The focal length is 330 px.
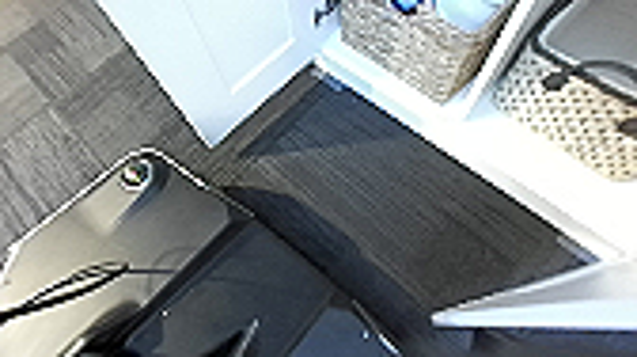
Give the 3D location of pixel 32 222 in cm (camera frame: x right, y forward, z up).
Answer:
(-69.1, 81.9, -10.2)

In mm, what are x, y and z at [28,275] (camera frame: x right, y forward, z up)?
(-410, 479, -137)

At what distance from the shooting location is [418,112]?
2.420 feet

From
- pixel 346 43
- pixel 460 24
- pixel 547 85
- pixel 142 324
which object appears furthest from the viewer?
pixel 346 43

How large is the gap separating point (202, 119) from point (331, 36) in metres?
0.400

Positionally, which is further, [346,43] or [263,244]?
[346,43]

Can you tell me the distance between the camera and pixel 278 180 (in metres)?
0.811

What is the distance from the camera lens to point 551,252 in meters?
0.683

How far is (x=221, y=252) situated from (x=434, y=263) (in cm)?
44.6

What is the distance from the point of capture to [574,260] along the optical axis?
2.209 ft

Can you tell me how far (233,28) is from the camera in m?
0.593

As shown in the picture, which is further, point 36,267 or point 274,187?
point 274,187

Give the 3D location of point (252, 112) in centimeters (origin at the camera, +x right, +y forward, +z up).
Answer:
(-13.9, 80.3, 16.8)

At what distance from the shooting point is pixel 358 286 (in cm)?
70.4

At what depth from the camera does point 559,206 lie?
63.4 cm

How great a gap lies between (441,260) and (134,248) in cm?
58.7

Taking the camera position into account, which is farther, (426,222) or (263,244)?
(426,222)

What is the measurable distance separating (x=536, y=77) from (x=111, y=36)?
1135 mm

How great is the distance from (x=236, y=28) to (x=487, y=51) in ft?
1.580

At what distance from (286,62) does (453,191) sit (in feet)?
1.588

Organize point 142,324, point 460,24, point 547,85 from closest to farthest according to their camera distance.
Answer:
1. point 142,324
2. point 547,85
3. point 460,24

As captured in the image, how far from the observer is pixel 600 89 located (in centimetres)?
52.3

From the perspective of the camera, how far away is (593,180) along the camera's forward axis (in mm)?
638
